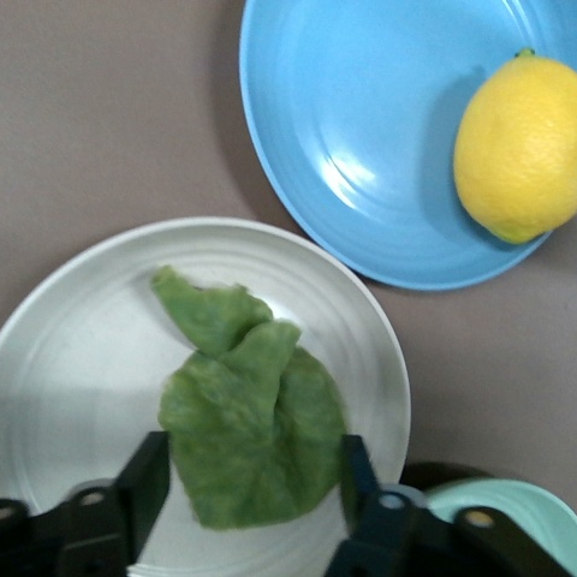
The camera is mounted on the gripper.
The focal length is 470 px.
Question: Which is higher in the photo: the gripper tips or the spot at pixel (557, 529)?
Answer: The gripper tips

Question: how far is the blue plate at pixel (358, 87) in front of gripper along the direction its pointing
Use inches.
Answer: ~3 in

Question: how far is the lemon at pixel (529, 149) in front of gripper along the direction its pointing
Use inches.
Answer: ~2 in

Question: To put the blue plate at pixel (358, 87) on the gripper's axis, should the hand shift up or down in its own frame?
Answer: Up

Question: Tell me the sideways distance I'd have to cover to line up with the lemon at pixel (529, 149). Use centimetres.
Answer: Right: 12 cm

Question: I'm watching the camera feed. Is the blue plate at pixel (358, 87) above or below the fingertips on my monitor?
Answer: Above

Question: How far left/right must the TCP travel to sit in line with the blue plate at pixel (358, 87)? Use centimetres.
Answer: Right: 5 cm

